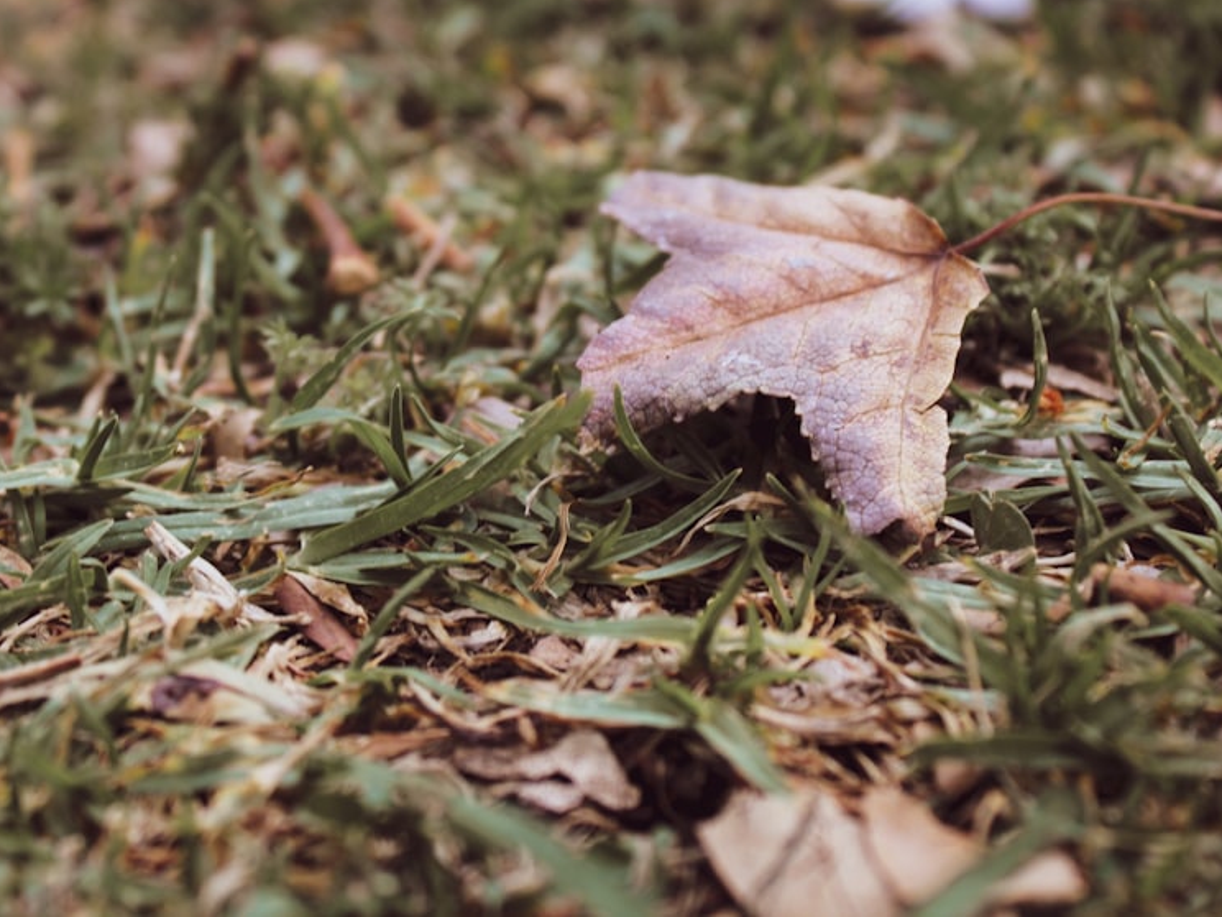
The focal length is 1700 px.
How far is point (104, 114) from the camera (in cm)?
39.9
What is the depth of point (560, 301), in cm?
32.9
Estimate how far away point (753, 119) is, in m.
0.372
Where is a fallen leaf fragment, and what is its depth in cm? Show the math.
Position in the image: (795, 327)
Edge pixels: (605, 212), (946, 419)
Size in the image = sqrt((946 - 605)^2 + (419 - 212)^2) = 399 px
Physical size: about 6.4 cm
Distance from the camera = focal length * physical size / size in the image = 1700 * 6.4 / 399 = 27.3 cm
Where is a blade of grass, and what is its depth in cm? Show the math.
Position in the image: (445, 483)
Edge pixels: (298, 566), (587, 405)
Size in the image = sqrt((587 - 298)^2 + (566 - 405)^2) = 331 px
Physical size: about 5.3 cm
Distance from the camera = focal length * physical size / size in the image = 1700 * 5.3 / 331 = 27.2 cm
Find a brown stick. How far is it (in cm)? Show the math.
Position in the image: (340, 248)
Edge pixels: (307, 188), (363, 290)
Size in the image = sqrt((363 - 307)^2 + (290 - 188)^2) = 116 px
Physical size: about 2.2 cm
Distance from the camera = focal length * physical size / size in the image = 1700 * 2.2 / 116 = 32.2 cm
